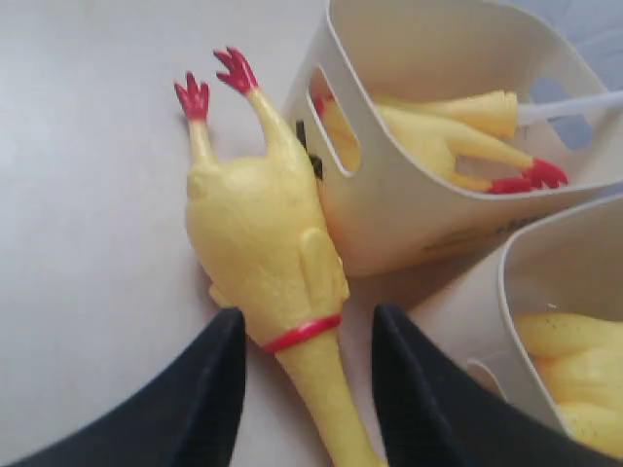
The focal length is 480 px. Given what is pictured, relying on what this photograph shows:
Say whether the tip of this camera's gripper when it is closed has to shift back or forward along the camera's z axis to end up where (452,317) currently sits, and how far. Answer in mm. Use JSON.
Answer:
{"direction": "forward", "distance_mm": 125}

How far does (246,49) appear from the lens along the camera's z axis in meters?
0.468

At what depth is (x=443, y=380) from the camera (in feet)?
0.268

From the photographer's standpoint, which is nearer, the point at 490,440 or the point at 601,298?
the point at 490,440

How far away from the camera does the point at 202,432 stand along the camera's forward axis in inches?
2.96

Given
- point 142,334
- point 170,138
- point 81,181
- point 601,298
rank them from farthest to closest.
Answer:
point 601,298
point 170,138
point 81,181
point 142,334

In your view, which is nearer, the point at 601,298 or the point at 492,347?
the point at 492,347

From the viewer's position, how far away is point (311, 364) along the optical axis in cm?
27.2

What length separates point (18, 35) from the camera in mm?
372

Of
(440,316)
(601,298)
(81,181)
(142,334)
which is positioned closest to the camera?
(440,316)

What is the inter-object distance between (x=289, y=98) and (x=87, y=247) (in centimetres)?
16.9

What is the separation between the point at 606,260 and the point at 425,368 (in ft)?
1.248

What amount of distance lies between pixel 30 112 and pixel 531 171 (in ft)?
1.266

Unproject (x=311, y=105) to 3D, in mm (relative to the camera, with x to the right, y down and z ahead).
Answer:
(1, -71, 317)

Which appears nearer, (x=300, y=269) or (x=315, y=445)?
(x=300, y=269)

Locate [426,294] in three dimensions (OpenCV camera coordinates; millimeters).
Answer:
(96, 67, 394)

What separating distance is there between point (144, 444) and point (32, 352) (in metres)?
0.241

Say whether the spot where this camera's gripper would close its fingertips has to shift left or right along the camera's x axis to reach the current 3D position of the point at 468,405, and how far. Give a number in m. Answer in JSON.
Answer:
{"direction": "right", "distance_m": 0.025}

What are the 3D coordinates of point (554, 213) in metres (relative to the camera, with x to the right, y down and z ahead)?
(0.158, 0.000, 0.312)

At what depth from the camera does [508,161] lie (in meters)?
0.396

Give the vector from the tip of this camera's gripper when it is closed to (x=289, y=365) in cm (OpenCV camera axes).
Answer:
(-1.1, 5.5, 15.4)

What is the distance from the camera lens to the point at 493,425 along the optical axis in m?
0.068

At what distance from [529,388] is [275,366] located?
0.528ft

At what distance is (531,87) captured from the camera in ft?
1.444

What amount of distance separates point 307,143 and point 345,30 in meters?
0.086

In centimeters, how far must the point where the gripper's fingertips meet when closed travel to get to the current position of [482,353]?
13.7

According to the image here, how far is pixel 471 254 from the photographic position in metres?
0.424
